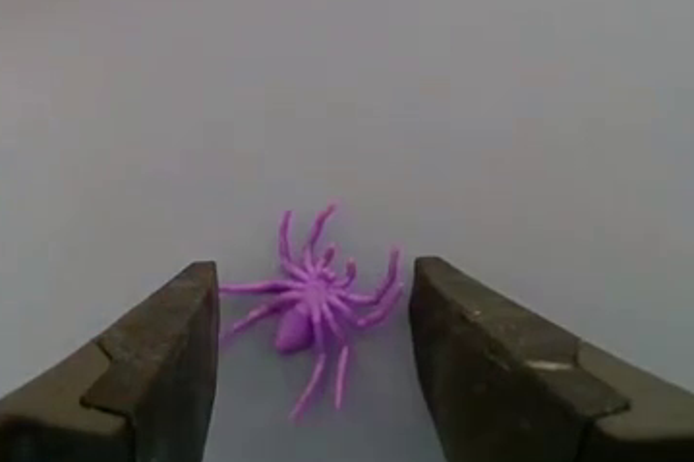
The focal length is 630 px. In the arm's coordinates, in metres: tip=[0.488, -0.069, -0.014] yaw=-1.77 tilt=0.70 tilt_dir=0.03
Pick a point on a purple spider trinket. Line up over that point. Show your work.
Purple spider trinket: at (314, 304)
Going straight down, the gripper lands at: (321, 291)
Offset right in the image ~ -0.001 m
Offset up in the image ~ -0.001 m
Image right, in the arm's axes = (cos(yaw), sin(yaw)) = (cos(-1.77), sin(-1.77)) = (-0.198, -0.980)
Image up, in the arm's axes = (-sin(yaw), cos(yaw)) = (0.980, -0.198)
Move = offset right * image right + offset up * image up = -0.001 * (-0.198, -0.980) + (-0.001) * (0.980, -0.198) = (-0.001, 0.001) m
Target = tip + move = (0.488, -0.069) + (-0.001, 0.001) = (0.487, -0.068) m
Length of the move = sqrt((-0.001)**2 + 0.001**2) = 0.001 m
Lined up before moving (within 0.02 m)? 0.001 < 0.02, so yes
